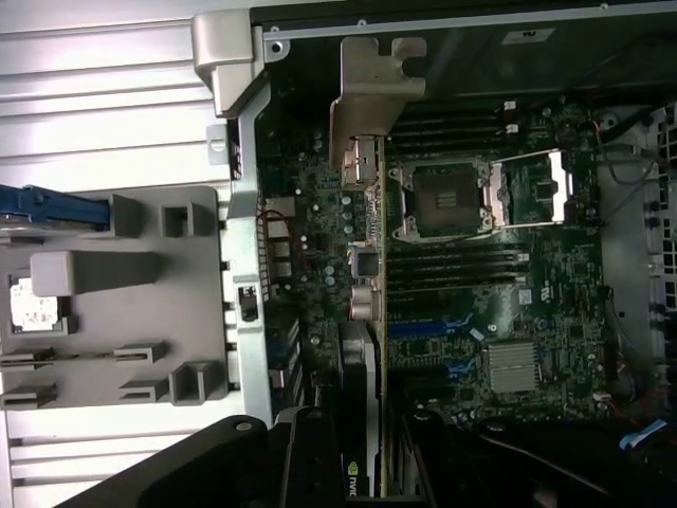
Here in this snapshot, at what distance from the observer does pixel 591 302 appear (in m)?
0.387

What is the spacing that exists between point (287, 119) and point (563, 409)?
374 millimetres

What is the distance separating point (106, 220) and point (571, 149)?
0.425 metres

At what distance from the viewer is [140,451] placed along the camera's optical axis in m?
0.412

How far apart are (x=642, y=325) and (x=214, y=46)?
44.3cm

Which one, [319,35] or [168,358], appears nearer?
[319,35]

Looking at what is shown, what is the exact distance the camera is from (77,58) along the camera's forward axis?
404mm

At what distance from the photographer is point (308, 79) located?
0.314m

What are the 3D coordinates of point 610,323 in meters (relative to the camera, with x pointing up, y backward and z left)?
(-0.060, -0.388, -0.257)

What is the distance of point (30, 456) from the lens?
1.364 feet

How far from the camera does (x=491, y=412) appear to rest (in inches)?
15.33

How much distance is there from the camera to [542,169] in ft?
1.258

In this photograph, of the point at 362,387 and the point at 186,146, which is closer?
the point at 362,387

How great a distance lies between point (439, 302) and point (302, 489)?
0.328 metres

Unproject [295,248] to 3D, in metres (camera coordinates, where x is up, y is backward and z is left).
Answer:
(0.010, -0.381, 0.038)

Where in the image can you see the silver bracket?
[370, 116]

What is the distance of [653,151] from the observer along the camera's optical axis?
0.389 m

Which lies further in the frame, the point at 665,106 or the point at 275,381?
the point at 665,106
